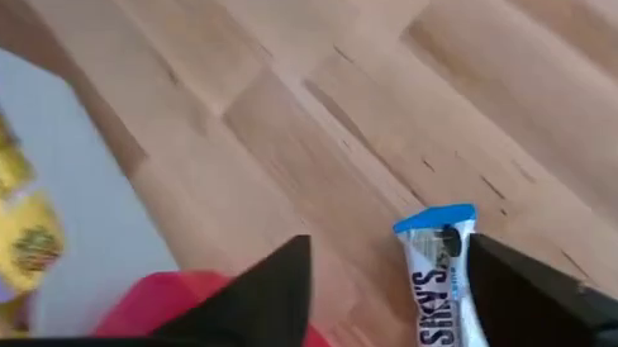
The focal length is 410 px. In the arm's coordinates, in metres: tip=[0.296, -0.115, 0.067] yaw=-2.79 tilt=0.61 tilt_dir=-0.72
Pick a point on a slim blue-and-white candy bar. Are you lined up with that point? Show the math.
Slim blue-and-white candy bar: at (440, 322)
Spot straight below the gripper: (429, 250)
Gap right in the image ≈ 0.003 m
Gap up in the image ≈ -0.029 m
Image right, in the arm's axes = (cos(yaw), sin(yaw)) = (cos(-2.79), sin(-2.79)) = (-0.939, -0.344)
Image up, in the arm's axes = (-sin(yaw), cos(yaw)) = (0.344, -0.939)
Move = gap right × image right + gap up × image up = 0.003 × (-0.939, -0.344) + (-0.029) × (0.344, -0.939) = (-0.013, 0.026) m
Target = tip + move = (0.296, -0.115) + (-0.013, 0.026) = (0.283, -0.089) m
Distance to move = √((-0.013)² + 0.026²) = 0.029 m
Lined up (within 0.02 m)? 0.029 ≥ 0.02, so no
